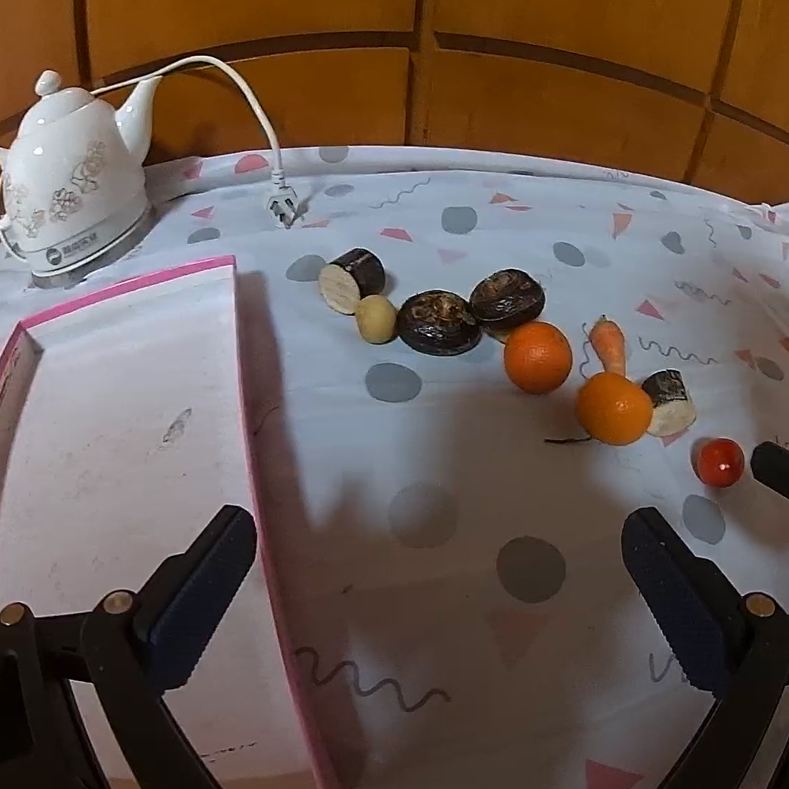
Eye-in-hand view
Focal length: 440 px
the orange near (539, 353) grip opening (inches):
1.5
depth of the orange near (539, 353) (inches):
9.0
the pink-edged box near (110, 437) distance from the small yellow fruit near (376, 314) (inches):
6.7
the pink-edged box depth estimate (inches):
7.5
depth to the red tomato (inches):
8.0
